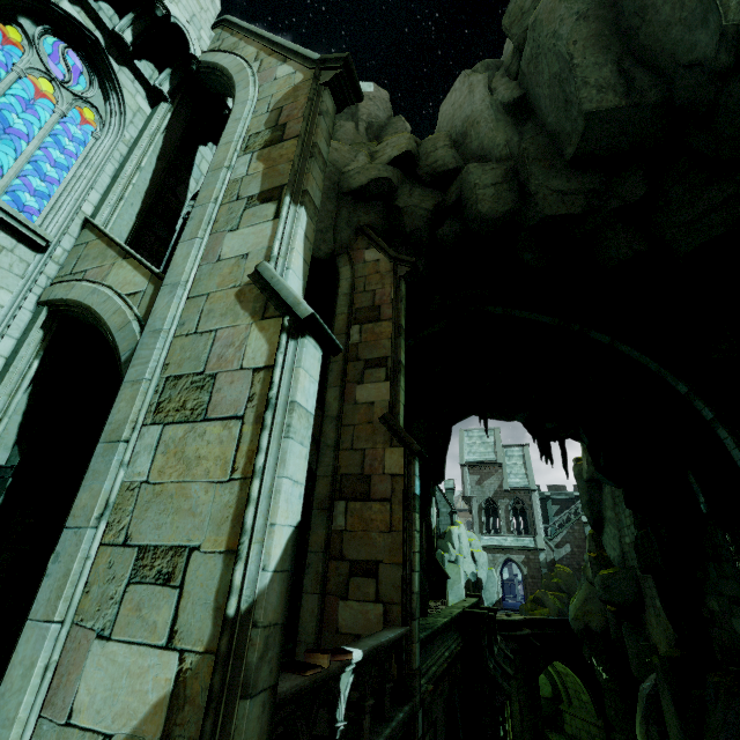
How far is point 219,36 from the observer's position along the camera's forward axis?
36.3 ft

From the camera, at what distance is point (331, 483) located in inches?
378

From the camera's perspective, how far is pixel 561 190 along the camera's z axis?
419 inches

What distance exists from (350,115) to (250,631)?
20420 mm

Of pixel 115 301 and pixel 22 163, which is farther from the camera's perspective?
pixel 22 163

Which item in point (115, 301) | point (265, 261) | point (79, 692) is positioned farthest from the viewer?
point (115, 301)

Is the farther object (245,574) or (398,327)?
(398,327)

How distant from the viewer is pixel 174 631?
3.27 metres

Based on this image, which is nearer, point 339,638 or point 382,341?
point 339,638

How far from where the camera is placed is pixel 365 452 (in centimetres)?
972

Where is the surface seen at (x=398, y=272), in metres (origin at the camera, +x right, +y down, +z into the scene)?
(0.94, -3.25, 12.30)

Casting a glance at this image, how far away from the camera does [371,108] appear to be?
17.9 meters

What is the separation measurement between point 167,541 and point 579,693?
38.3 meters

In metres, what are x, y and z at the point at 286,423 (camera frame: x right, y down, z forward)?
(-0.91, 0.58, 4.02)

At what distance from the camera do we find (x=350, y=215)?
544 inches

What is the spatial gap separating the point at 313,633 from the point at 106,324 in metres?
7.48

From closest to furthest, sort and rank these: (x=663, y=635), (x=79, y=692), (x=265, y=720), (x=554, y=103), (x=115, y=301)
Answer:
(x=265, y=720)
(x=79, y=692)
(x=115, y=301)
(x=554, y=103)
(x=663, y=635)

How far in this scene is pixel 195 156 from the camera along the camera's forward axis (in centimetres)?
1122

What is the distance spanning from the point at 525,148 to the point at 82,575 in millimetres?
13607

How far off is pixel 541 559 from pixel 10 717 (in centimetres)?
4690

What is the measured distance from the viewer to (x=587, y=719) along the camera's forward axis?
27.3 meters

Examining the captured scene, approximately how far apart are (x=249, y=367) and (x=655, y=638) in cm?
2627

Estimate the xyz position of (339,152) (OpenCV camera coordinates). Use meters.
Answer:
(-1.23, -8.78, 14.91)
